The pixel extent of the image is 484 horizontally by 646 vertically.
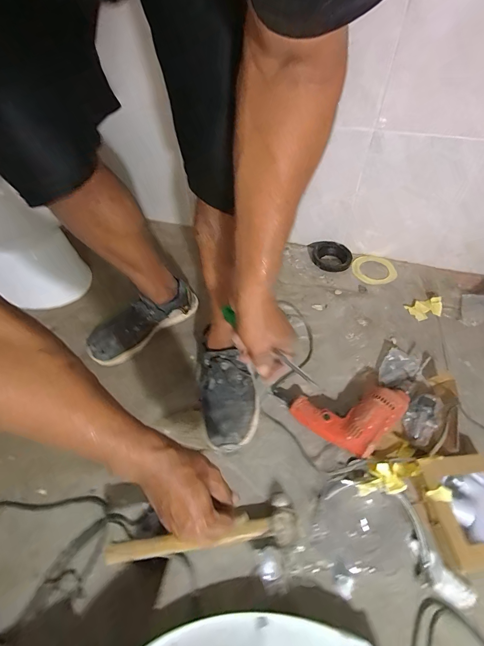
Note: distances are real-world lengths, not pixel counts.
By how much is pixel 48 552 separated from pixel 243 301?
637mm

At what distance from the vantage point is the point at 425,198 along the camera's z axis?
2.744 ft

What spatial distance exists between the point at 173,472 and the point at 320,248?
833 mm

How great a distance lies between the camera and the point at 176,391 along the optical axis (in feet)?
2.355

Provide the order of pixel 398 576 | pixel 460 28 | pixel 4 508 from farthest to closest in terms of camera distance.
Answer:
pixel 4 508, pixel 460 28, pixel 398 576

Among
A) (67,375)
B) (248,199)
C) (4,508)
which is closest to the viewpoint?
(67,375)

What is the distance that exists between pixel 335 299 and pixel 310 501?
20.39 inches

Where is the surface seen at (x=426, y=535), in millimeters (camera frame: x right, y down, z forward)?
(307, 352, 541)

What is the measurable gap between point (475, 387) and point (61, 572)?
921 millimetres

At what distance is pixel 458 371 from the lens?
0.757 meters

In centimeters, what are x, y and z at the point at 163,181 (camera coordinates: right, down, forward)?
(-24.1, -43.2, 100.1)

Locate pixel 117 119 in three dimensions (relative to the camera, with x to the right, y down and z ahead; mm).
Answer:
(-347, -567, 910)

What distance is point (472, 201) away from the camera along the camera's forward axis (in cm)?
79.6

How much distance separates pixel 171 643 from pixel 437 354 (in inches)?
29.67

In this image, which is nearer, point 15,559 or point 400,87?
point 15,559

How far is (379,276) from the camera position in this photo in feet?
3.127

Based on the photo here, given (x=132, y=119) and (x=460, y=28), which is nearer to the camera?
(x=460, y=28)

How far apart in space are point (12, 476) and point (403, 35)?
1.184m

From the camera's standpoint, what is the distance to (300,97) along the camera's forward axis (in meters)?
0.275

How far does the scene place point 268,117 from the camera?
294 mm

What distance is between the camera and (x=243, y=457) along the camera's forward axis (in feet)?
2.099

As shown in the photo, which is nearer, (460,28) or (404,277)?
(460,28)

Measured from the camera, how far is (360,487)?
0.582 m
